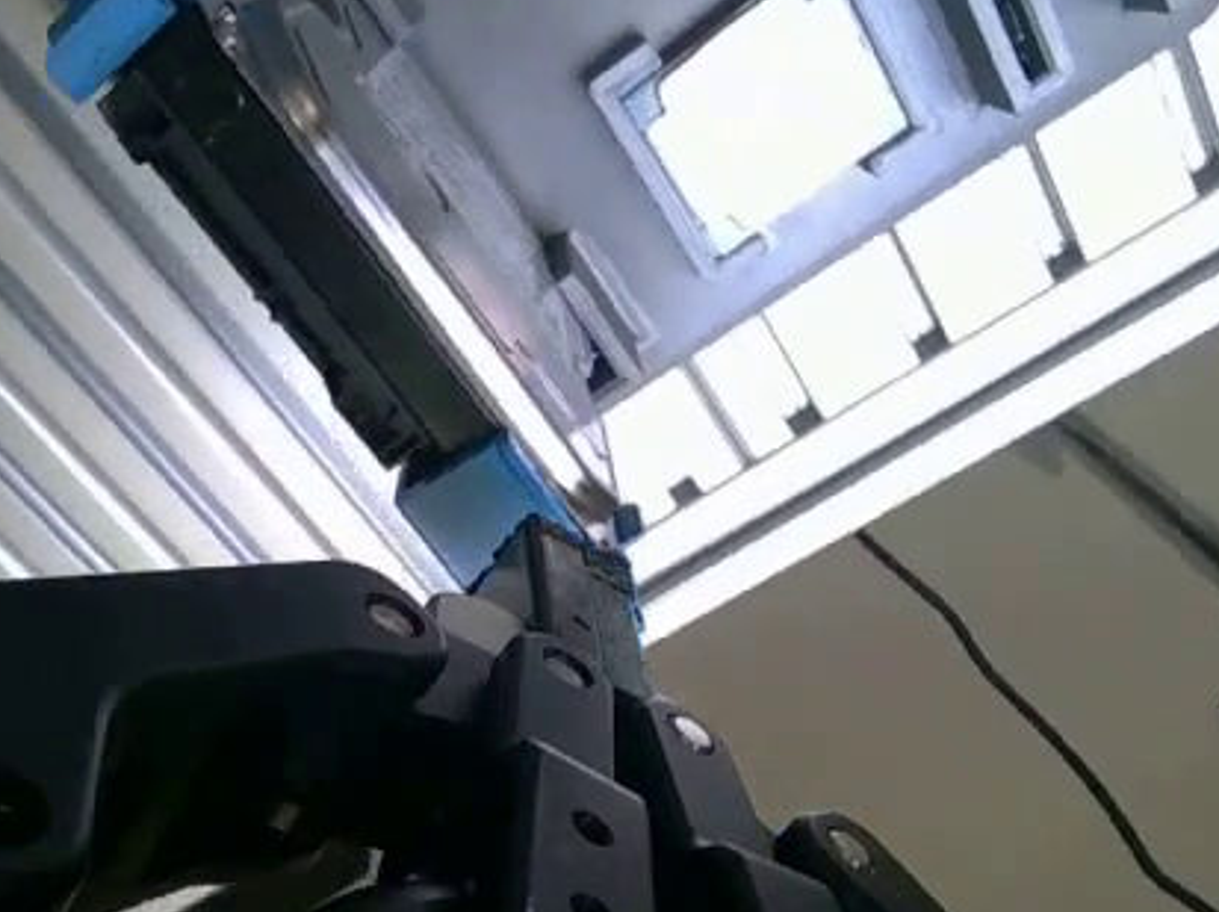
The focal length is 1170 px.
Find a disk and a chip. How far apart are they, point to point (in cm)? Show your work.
Disk: pixel (314, 213), depth ≈ 15.4 cm
Chip: pixel (771, 110), depth ≈ 27.0 cm
Offset across the image ≈ 10.8 cm
Depth offset = 27.0 - 15.4 = 11.6 cm
Distance = √(offset across the image² + depth offset²) = √(10.8² + 11.6²) = 15.8 cm
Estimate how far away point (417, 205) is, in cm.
17.3
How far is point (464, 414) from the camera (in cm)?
16.9
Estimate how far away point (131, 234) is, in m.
0.303
